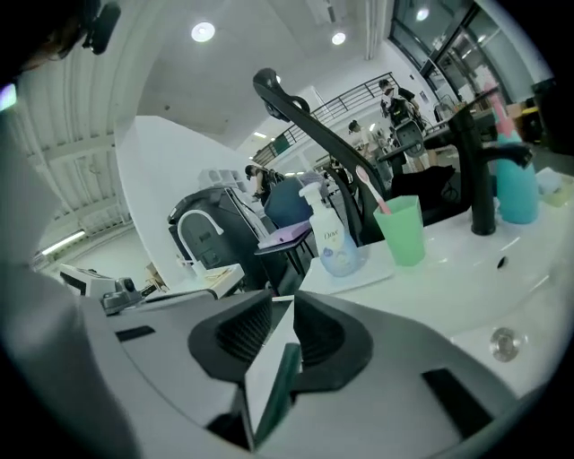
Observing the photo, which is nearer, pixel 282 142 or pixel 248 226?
pixel 248 226

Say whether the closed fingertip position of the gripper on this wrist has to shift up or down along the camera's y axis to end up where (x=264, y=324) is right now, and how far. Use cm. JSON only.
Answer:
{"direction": "down", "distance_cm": 2.0}

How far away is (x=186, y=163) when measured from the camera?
2.08 meters

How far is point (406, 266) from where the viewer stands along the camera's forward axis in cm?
16.2

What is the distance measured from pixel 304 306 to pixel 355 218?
1.429 ft

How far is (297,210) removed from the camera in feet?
3.37

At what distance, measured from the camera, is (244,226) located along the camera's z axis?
1.14m

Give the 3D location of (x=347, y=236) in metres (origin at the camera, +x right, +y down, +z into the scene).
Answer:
(0.102, 0.016, 0.212)

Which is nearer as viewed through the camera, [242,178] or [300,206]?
[300,206]

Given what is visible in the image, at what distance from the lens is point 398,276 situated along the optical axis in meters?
0.16

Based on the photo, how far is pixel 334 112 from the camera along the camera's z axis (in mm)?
4250

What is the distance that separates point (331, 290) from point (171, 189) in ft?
8.13

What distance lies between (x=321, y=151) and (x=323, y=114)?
1.55 meters

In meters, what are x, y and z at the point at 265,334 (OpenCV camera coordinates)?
(-0.016, 0.083, 0.088)

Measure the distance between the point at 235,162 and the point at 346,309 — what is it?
4000 mm

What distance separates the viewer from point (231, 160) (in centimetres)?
326.2

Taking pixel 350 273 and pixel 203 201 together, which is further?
pixel 203 201

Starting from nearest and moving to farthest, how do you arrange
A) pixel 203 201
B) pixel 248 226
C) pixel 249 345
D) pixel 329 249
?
pixel 249 345, pixel 329 249, pixel 203 201, pixel 248 226

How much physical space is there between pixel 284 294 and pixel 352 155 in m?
1.04

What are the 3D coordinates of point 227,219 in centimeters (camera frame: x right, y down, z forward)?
(-45.4, -5.8, 101.1)

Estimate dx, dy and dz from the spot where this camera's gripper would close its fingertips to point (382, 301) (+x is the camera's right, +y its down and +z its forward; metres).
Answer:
(0.134, 0.045, 0.035)

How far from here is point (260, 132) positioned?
18.317 ft

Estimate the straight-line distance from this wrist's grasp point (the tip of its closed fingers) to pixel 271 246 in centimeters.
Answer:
74.1

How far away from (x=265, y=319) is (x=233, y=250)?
95.6 cm

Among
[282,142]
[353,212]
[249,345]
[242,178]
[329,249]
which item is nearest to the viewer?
[249,345]

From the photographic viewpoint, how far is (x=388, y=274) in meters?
0.17

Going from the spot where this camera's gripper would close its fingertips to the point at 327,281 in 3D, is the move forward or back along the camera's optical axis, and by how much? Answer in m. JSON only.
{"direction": "forward", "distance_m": 0.130}
